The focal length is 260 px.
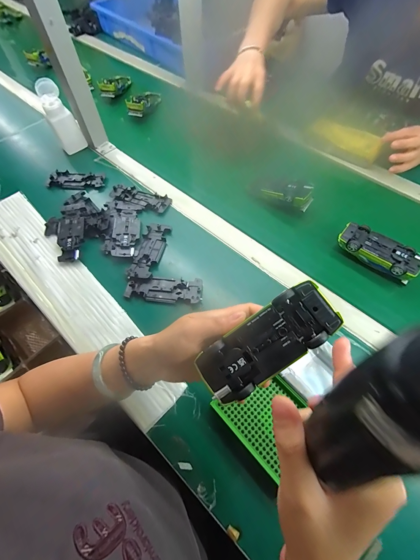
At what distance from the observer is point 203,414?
345mm

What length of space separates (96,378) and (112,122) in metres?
0.797

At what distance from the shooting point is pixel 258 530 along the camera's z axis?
0.282 meters

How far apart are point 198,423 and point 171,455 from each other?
4.8cm

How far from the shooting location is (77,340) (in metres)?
0.398

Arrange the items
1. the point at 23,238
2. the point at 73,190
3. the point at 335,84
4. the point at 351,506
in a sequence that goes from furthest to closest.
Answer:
1. the point at 335,84
2. the point at 73,190
3. the point at 23,238
4. the point at 351,506

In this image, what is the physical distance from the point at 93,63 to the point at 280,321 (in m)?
1.342

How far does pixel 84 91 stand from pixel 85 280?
388mm

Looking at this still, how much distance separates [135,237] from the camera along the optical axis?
1.562 feet

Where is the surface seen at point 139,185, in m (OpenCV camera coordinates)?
(-0.150, -0.200, 0.548)

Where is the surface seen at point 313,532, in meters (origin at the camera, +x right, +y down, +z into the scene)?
(0.057, 0.141, 0.144)

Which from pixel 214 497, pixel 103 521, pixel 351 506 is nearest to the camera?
pixel 351 506

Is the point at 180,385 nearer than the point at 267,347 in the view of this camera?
No

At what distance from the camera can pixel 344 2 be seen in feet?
2.119

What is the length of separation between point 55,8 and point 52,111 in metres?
0.160

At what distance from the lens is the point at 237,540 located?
28.3cm

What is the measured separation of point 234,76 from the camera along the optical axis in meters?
0.515

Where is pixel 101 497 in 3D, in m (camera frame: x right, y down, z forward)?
(-0.087, 0.173, 0.207)

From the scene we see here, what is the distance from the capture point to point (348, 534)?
146mm

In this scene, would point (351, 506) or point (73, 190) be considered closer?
point (351, 506)

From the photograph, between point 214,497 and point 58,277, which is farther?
point 58,277

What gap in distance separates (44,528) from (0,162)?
0.715 meters

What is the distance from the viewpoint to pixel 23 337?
64.6 cm
